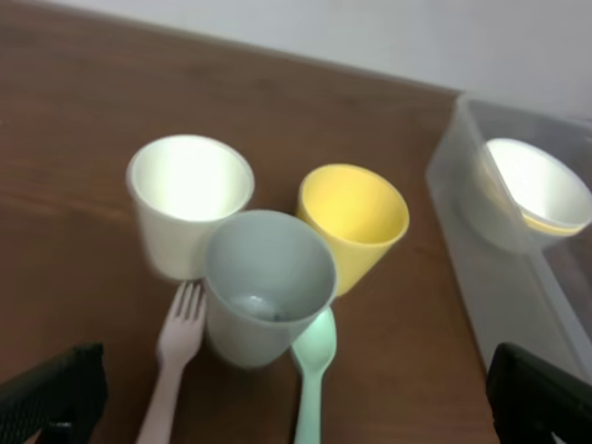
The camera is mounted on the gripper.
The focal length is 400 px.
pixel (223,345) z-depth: 246 millimeters
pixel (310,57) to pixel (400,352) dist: 443 millimeters
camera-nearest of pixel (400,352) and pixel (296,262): Pixel (296,262)
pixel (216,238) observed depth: 231 millimeters
